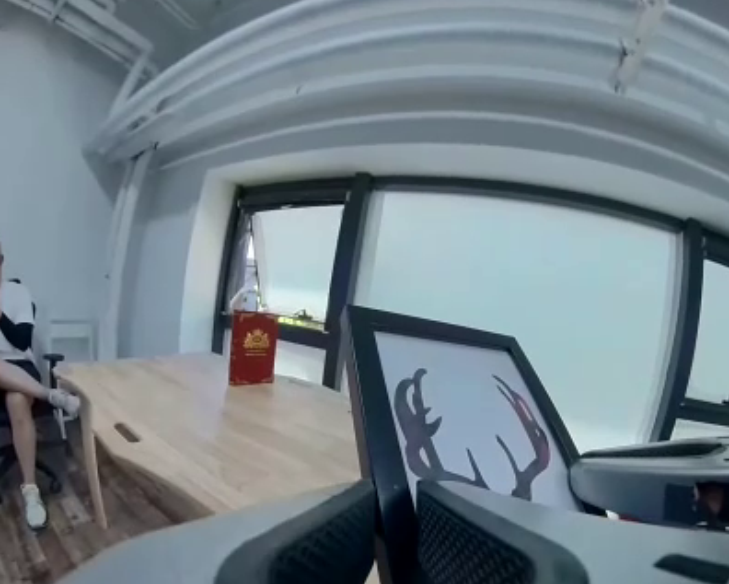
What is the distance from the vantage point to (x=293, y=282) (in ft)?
6.019

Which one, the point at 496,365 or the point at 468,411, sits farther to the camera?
the point at 496,365

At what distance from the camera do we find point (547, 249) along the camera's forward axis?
1.119 meters

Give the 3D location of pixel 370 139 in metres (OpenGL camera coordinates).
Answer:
(0.019, 0.659, -1.158)

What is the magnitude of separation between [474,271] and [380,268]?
46.7 cm

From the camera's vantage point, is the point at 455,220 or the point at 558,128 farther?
the point at 455,220

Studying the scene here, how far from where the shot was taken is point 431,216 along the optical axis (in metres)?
1.354

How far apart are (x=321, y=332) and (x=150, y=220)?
1.573 m

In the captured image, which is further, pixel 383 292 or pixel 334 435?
pixel 383 292

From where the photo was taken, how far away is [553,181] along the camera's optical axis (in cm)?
104.7

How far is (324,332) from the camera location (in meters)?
1.416

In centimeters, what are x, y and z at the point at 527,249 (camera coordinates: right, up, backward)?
(73.3, 21.6, -115.5)

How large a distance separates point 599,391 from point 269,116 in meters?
2.115

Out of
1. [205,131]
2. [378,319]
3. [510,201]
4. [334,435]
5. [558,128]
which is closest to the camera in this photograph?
[378,319]

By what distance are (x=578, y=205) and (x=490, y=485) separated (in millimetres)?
1420

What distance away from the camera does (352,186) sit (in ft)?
4.759

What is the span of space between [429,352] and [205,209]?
6.042 feet

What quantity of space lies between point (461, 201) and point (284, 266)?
1.158 metres

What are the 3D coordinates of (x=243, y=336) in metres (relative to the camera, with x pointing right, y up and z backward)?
(-0.430, -0.146, -0.947)

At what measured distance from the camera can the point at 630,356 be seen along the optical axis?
903 millimetres

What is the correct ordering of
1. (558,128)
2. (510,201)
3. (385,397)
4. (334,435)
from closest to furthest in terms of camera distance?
(385,397) → (334,435) → (558,128) → (510,201)

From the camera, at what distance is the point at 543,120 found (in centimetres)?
89.2

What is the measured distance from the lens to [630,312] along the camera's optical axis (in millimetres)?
932
